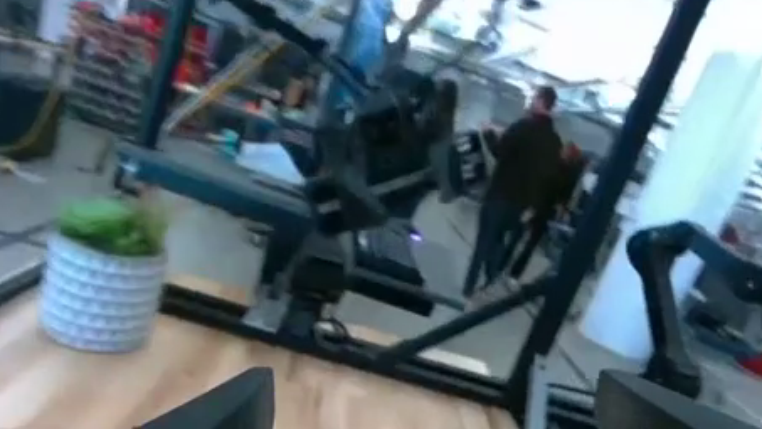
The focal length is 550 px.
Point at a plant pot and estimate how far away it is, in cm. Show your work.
Position in the image: (101, 290)
Opposite edges: (88, 351), (108, 255)
Apparent size = √((108 − 88)² + (351 − 255)²) = 98 px
Physical size ≈ 10.5 cm
Distance = focal length × physical size ÷ apparent size = 550 × 10.5 ÷ 98 = 58.9 cm
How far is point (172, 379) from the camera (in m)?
0.566
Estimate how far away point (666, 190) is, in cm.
311.7
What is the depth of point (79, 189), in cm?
347.9
